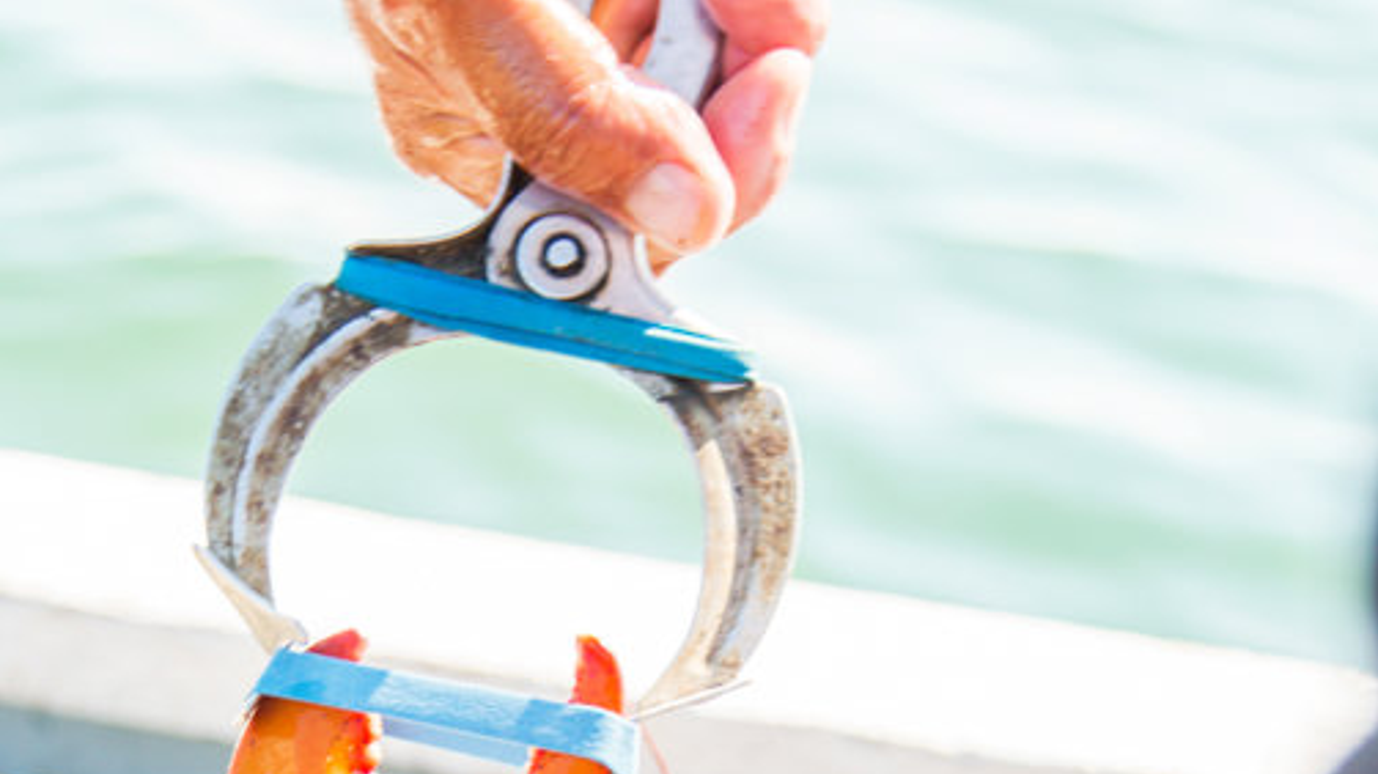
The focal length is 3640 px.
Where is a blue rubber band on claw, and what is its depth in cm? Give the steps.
Location: (454, 712)
Endpoints: (262, 671), (638, 750)
Apparent size = sqrt((638 - 262)^2 + (750 - 671)^2) = 384 px
True size: about 8.0 cm
Distance = focal length * true size / apparent size = 3640 * 8.0 / 384 = 75.8 cm
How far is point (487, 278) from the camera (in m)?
0.787
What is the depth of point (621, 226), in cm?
79.3
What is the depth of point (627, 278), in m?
0.789
